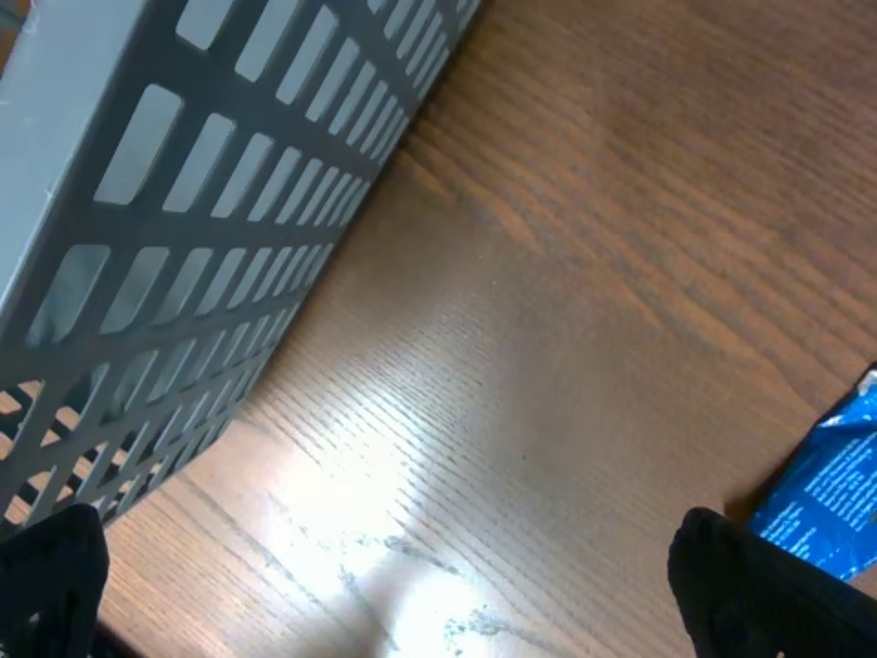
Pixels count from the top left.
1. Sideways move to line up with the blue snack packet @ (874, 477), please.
Approximately 22.9 centimetres to the right.
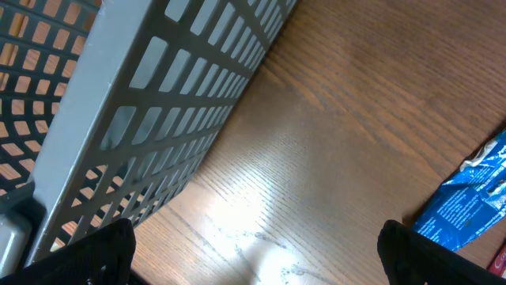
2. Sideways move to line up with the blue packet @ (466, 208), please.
Approximately 23.0 centimetres to the right.
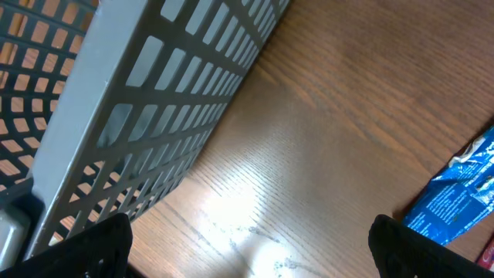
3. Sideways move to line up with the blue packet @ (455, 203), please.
Approximately 23.0 centimetres to the right.
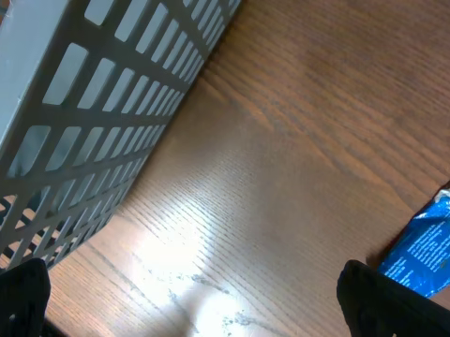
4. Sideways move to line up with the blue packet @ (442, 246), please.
Approximately 22.9 centimetres to the right.
